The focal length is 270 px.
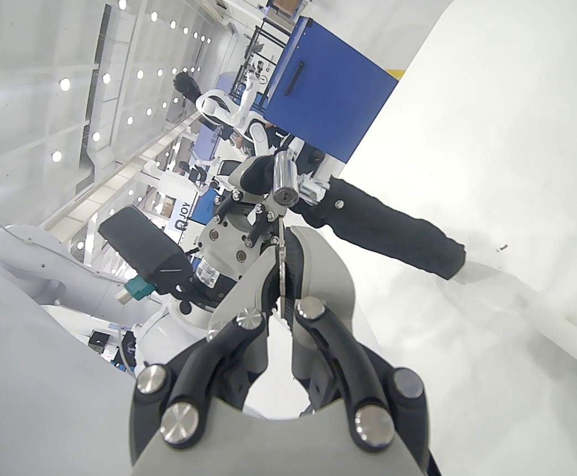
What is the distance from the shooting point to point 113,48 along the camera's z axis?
412.7 centimetres

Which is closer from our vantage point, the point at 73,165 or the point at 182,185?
the point at 73,165

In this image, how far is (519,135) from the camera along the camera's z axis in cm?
33.9

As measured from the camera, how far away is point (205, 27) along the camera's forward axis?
19.196 feet

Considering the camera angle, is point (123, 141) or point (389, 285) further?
point (123, 141)

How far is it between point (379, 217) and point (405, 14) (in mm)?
2943

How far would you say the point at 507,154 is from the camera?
1.130 ft

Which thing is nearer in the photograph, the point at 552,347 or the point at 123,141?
the point at 552,347

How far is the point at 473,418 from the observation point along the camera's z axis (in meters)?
0.258

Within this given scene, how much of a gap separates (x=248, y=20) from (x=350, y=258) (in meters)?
7.149

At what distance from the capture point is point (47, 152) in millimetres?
3588

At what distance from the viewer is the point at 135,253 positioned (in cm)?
17.0

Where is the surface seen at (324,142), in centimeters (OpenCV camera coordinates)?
(18.3, -45.5, 127.2)

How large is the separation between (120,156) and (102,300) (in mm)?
6279

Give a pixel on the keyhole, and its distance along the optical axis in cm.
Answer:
(286, 195), 19.4 cm

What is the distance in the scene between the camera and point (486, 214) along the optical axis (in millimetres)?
338

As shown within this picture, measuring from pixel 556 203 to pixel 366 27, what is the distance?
365.3 cm

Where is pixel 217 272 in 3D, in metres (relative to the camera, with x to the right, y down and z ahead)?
(-0.068, 0.034, 0.263)

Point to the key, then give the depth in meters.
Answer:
[282,270], 0.113 meters
